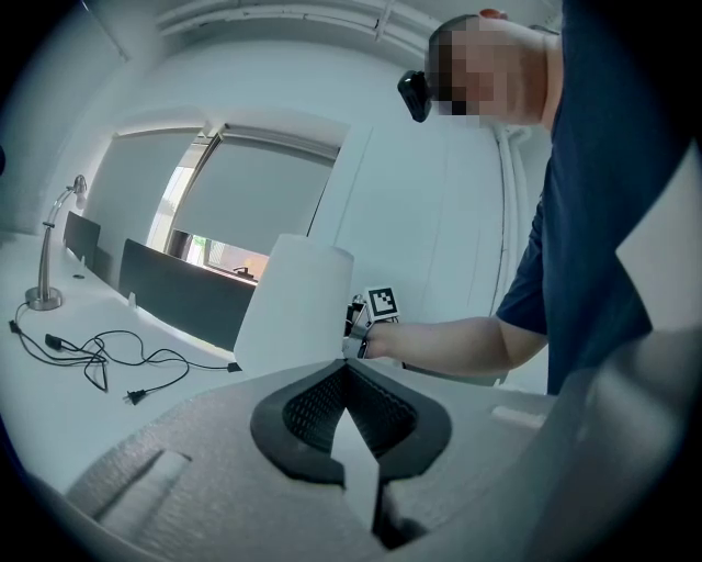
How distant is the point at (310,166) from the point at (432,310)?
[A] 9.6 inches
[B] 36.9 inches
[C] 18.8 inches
B
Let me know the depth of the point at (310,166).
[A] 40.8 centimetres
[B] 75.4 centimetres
B
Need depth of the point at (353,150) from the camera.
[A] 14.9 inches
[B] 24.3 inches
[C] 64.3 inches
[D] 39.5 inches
B
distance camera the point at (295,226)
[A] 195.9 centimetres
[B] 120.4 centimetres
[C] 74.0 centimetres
C
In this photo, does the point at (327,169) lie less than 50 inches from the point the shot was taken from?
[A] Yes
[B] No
A
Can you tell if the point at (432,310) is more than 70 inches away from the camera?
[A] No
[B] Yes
A
